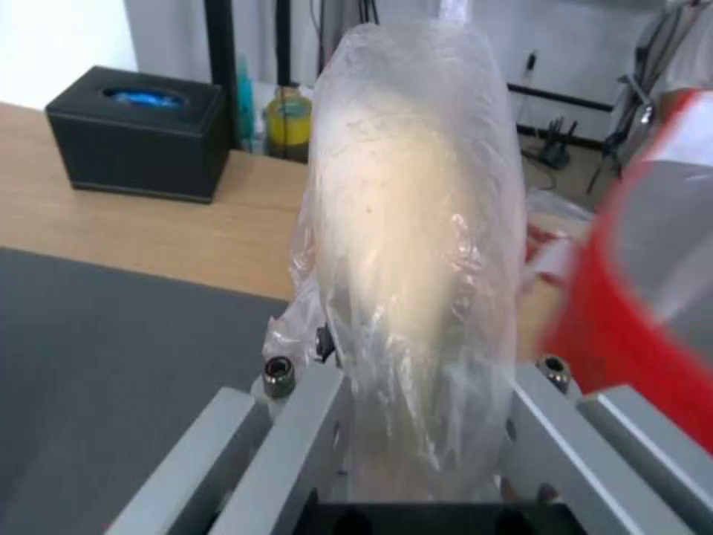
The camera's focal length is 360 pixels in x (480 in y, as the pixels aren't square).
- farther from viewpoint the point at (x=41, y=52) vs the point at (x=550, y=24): point at (x=550, y=24)
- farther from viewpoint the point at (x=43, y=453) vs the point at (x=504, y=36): point at (x=504, y=36)
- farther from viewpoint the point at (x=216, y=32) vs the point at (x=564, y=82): point at (x=564, y=82)
